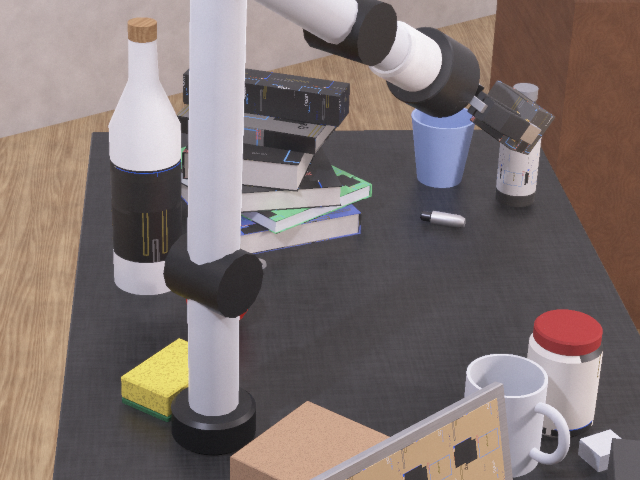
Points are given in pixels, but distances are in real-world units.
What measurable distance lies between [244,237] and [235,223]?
0.422 meters

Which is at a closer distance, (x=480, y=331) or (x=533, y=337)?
(x=533, y=337)

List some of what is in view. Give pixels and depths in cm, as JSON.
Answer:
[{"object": "block", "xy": [597, 449], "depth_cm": 140.2}, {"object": "cup", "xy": [441, 147], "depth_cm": 189.3}]

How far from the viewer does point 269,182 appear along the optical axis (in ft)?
5.732

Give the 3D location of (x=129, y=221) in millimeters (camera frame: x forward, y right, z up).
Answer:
(1625, -204, 20)

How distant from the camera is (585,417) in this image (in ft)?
4.713

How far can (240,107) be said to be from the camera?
4.182ft

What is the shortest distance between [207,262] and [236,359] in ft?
0.366

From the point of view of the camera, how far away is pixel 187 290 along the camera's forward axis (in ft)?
4.402

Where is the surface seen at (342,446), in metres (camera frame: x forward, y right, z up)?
(1.254, 0.019, -0.171)

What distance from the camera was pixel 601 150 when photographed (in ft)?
9.617

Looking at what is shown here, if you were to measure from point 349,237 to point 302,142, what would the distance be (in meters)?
0.132

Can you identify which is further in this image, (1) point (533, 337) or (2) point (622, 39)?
(2) point (622, 39)

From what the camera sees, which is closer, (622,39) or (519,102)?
(519,102)

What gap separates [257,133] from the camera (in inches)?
69.48

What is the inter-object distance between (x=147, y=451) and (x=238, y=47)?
15.75 inches

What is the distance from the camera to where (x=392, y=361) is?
5.114 ft

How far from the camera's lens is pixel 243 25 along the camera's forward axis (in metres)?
1.244
